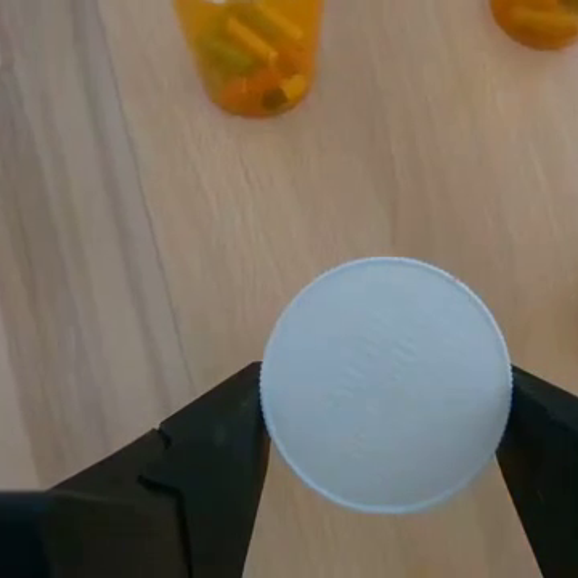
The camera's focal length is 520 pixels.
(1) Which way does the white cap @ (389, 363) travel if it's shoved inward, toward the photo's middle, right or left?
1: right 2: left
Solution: 2
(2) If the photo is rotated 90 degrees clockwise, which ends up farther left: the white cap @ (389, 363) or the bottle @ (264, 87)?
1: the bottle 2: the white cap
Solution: 2
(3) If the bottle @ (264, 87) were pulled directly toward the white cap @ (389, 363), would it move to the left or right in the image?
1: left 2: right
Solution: 2
